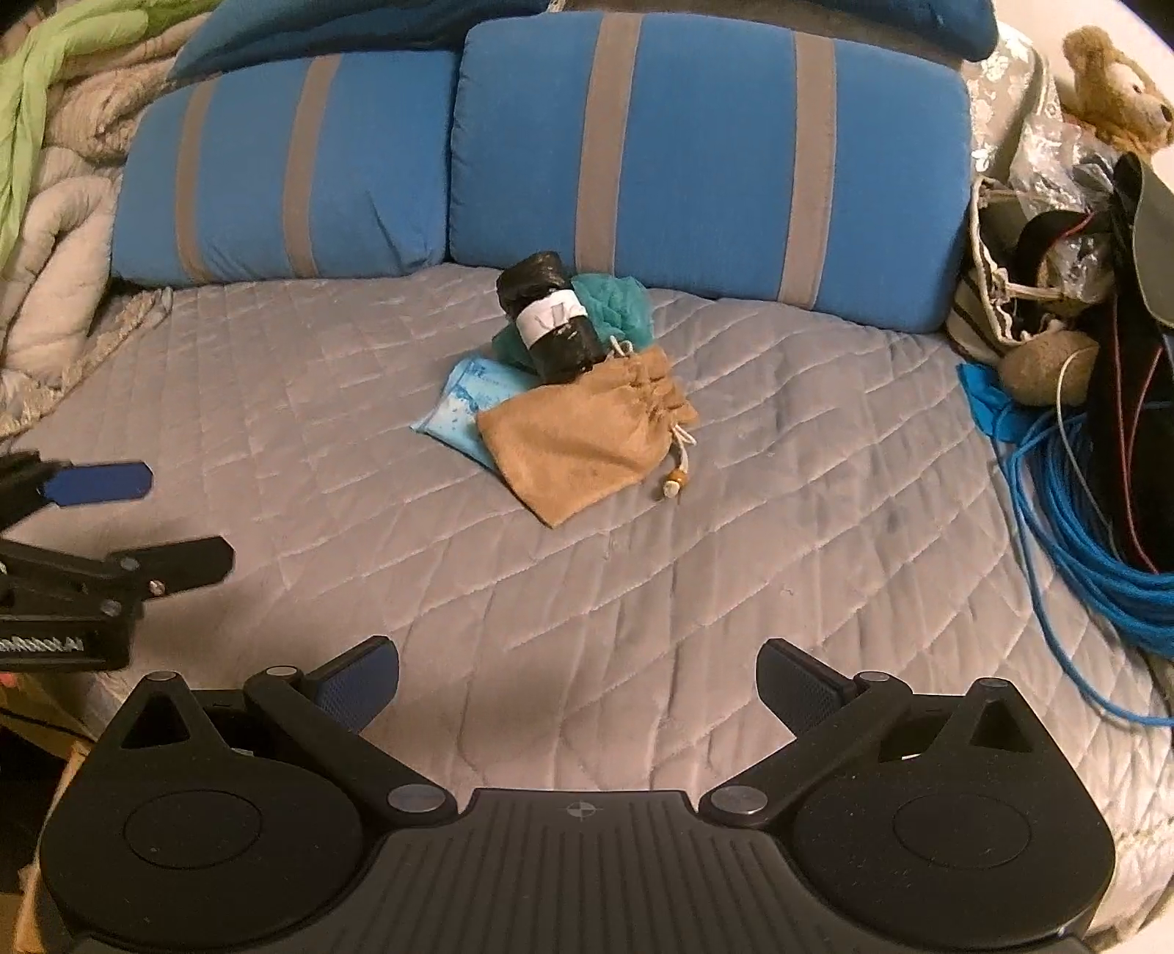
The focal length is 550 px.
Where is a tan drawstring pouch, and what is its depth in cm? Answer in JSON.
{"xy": [564, 445], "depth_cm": 33.2}
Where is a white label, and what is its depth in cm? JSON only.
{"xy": [556, 310], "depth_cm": 31.9}
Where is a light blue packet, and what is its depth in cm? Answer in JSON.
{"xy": [478, 382], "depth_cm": 37.7}
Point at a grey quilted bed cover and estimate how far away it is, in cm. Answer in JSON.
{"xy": [585, 654], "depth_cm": 25.6}
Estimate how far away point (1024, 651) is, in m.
0.240
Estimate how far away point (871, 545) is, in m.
0.298
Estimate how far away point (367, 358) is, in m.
0.452
